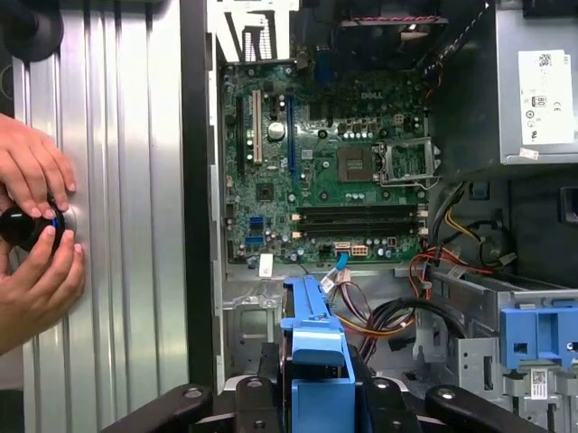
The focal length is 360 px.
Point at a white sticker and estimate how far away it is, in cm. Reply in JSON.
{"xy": [546, 104], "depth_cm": 29.2}
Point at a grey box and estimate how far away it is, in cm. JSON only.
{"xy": [479, 116], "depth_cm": 32.3}
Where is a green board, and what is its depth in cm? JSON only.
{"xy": [320, 166], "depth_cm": 43.4}
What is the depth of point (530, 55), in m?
0.293
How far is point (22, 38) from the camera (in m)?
0.440
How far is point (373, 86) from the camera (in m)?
0.434
